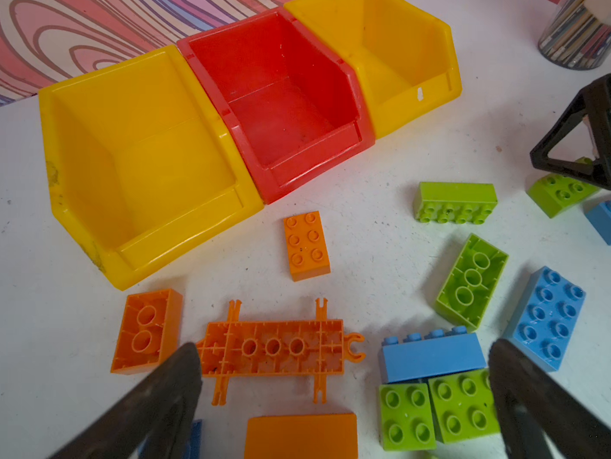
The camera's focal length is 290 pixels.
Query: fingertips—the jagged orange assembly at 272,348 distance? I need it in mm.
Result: 127 millimeters
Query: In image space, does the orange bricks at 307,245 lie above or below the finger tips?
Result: above
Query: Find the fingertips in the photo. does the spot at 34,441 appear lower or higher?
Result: lower
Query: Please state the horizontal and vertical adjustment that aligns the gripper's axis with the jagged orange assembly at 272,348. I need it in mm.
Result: 46 millimeters left, 91 millimeters down
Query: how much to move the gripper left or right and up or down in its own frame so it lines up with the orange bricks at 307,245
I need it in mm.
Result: 25 millimeters left, 53 millimeters down
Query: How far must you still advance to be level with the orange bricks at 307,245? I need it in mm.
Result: 136 millimeters
